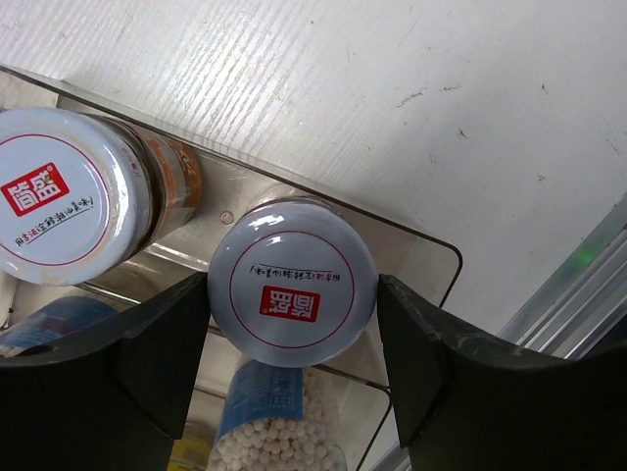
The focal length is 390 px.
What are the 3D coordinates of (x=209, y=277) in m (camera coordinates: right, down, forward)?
(-0.035, 0.014, 0.137)

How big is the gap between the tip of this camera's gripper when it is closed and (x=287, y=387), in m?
0.052

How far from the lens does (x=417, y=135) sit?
0.723 ft

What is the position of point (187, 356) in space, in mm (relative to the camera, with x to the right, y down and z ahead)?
(-38, 37, 122)

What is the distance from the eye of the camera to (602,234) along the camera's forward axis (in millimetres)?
246

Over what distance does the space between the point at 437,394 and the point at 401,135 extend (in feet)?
0.558

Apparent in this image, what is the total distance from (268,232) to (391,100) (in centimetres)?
12.9

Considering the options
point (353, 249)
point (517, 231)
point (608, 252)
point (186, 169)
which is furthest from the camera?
point (608, 252)

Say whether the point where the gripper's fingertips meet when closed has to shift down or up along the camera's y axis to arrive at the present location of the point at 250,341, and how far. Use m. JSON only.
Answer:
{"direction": "down", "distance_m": 0.021}

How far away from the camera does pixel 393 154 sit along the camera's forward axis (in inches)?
8.77

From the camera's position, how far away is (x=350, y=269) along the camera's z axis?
0.438ft

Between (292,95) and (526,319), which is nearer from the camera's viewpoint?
(292,95)

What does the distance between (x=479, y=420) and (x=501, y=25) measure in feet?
0.721

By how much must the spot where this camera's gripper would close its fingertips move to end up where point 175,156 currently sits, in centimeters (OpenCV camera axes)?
(-5.6, -5.6, 3.1)

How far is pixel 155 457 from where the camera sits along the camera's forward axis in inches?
3.83

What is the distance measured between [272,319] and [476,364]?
0.085 metres

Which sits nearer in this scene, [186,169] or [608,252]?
[186,169]

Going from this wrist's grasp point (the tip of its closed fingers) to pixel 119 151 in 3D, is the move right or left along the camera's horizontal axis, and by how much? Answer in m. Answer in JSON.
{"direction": "left", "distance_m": 0.058}

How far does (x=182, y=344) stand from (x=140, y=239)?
4.9 cm

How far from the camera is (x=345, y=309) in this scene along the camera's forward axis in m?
0.136

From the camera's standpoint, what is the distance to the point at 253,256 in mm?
132

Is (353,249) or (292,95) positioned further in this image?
(292,95)

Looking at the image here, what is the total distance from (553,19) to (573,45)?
1.9 centimetres

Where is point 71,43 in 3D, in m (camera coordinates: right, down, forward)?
(-0.127, -0.106, 0.206)

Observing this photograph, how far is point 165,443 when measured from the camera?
0.103 meters

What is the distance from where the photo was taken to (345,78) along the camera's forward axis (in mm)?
212

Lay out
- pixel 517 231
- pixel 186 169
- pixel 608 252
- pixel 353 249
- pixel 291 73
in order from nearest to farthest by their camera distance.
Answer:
1. pixel 353 249
2. pixel 186 169
3. pixel 291 73
4. pixel 517 231
5. pixel 608 252
